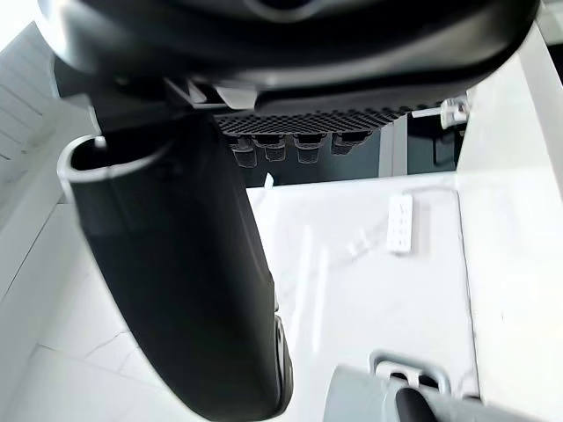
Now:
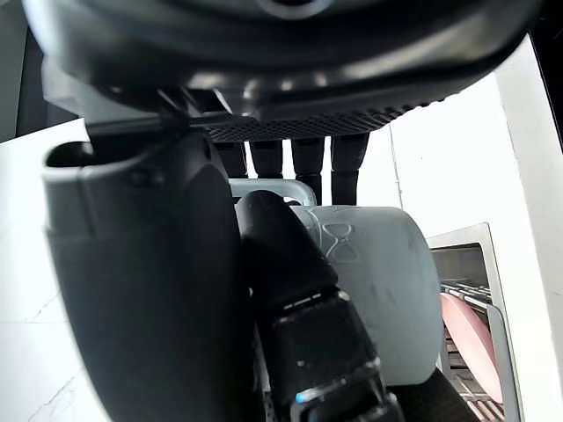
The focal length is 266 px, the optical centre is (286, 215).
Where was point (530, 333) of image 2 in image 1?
out of view
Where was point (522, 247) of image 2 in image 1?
out of view
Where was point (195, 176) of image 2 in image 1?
on the gripper
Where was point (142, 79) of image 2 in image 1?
on the gripper
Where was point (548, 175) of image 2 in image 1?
out of view
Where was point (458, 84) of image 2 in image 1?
on the gripper
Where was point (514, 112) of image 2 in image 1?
out of view
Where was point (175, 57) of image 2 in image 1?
on the gripper
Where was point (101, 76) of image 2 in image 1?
on the gripper
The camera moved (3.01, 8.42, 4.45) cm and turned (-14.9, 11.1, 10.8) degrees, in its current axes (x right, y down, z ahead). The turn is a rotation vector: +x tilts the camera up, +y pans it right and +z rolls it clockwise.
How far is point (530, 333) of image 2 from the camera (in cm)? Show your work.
Same point in image 1: out of view, so can't triangulate
Depth ≈ 29.2 cm
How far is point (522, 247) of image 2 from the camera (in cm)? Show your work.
Same point in image 1: out of view, so can't triangulate
Depth ≈ 29.3 cm
